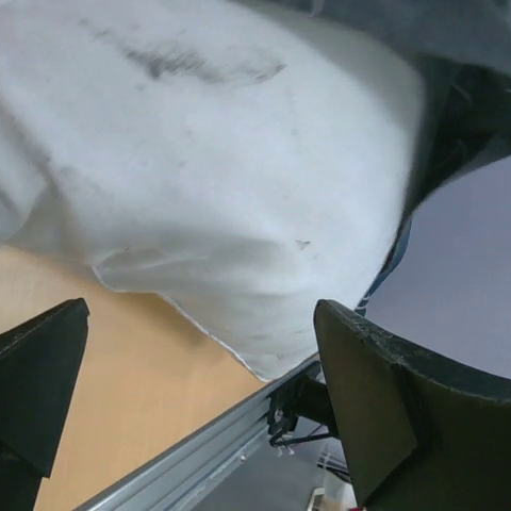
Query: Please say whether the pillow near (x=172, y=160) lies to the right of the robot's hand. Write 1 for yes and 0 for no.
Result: 0
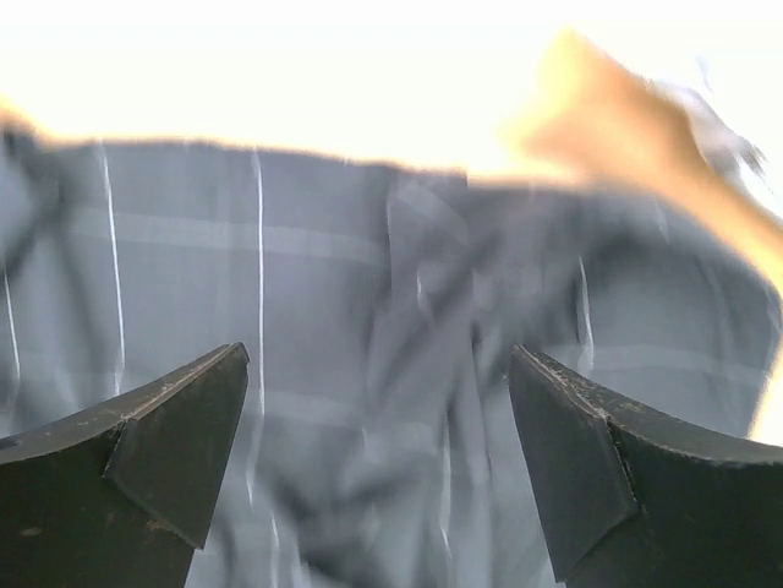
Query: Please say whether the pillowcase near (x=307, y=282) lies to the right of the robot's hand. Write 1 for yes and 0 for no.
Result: 0
